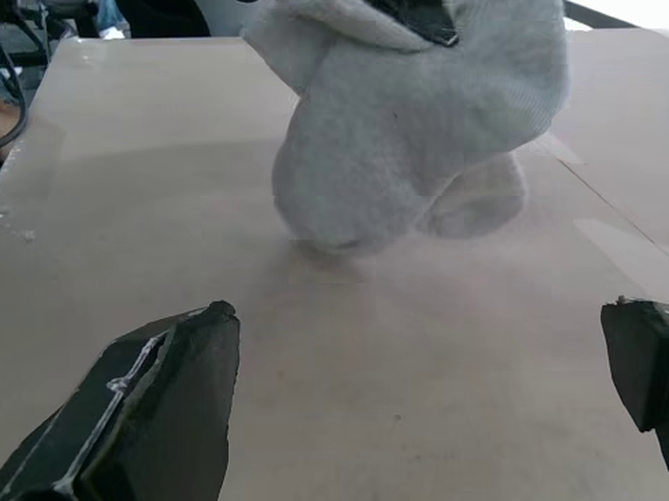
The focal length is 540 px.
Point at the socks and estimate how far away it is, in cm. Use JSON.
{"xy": [404, 138], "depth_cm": 21.6}
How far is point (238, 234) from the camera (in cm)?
29.8
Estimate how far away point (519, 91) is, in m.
0.193
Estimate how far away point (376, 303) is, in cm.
25.9
